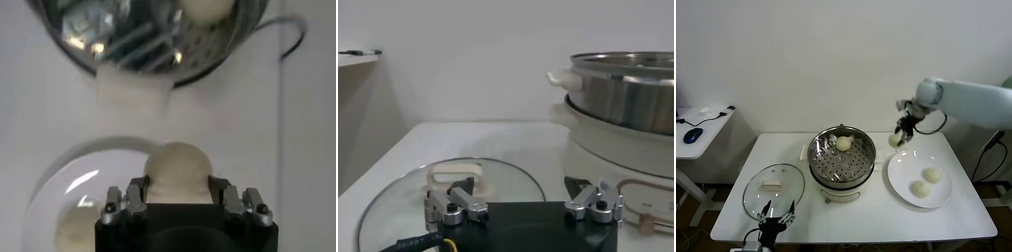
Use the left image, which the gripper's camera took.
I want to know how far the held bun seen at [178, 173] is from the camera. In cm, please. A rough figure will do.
21cm
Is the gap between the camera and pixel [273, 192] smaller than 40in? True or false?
true
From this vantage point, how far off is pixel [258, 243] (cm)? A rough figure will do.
13cm
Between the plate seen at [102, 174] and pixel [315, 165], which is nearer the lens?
the plate seen at [102, 174]
